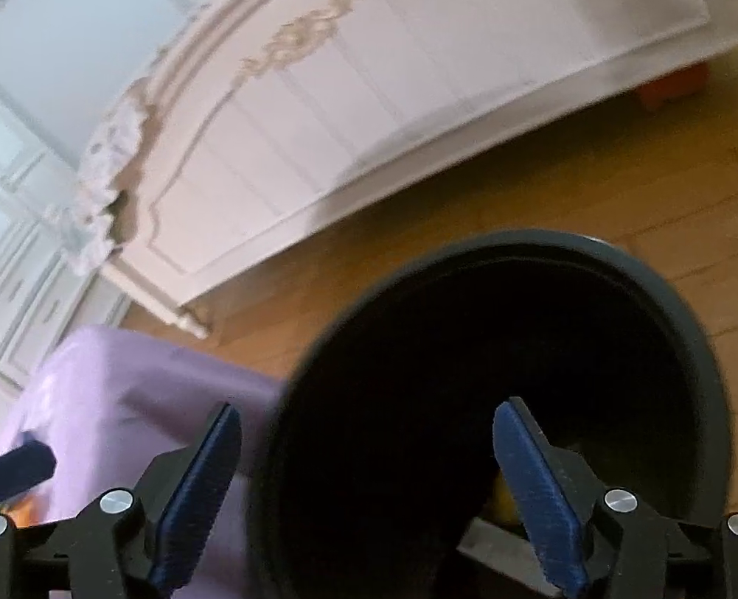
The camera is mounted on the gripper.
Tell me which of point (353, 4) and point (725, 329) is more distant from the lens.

point (353, 4)

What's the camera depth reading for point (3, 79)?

approximately 1.96 metres

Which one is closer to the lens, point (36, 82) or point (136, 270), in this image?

point (136, 270)

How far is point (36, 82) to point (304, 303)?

approximately 2.54 metres

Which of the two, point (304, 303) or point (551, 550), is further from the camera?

point (304, 303)

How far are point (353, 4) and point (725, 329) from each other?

approximately 0.81 metres

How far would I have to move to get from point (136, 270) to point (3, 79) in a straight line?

approximately 2.17 metres

